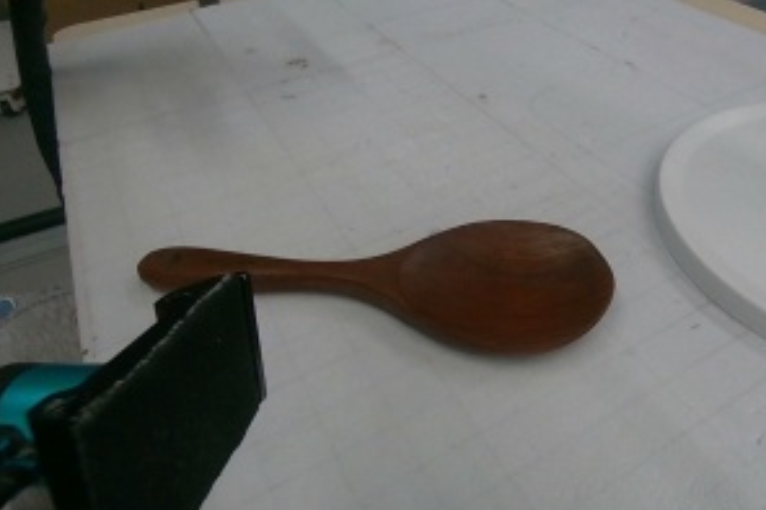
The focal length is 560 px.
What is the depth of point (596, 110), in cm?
36.1
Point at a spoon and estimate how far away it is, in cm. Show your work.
Pixel: (500, 286)
Edges: (153, 287), (612, 287)
Apparent size = 612 - 153 = 459 px
Physical size ≈ 20.6 cm
Distance from the camera = focal length · physical size / apparent size = 560 · 20.6 / 459 = 25.1 cm
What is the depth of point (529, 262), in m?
0.24
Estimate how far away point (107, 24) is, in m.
0.52
